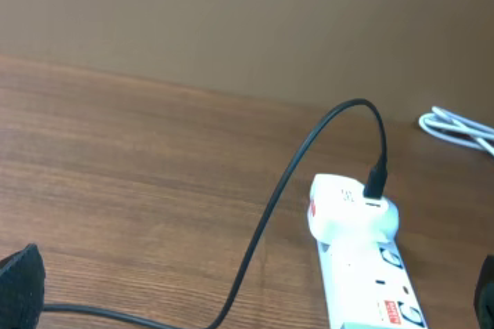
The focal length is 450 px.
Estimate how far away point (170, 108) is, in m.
0.546
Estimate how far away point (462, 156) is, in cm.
59.1
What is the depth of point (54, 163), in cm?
40.6
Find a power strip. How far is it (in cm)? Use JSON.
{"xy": [374, 310], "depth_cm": 29.7}
